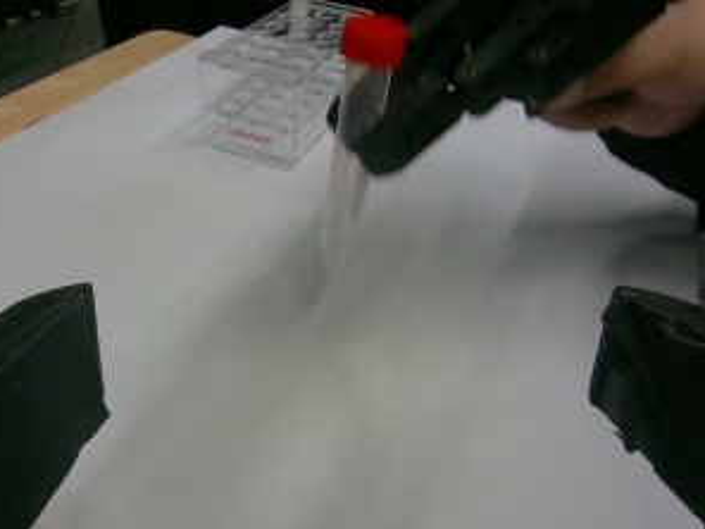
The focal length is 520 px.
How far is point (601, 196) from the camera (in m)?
0.39
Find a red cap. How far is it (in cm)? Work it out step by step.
Location: (372, 41)
Edges: (344, 35), (403, 44)
Apparent span = sqrt((403 - 344)^2 + (44 - 35)^2) = 60 px
Physical span: about 1.9 cm
Distance = focal length * physical span / apparent span = 520 * 1.9 / 60 = 16.5 cm
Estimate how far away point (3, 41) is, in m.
2.05
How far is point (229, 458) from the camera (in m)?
0.23
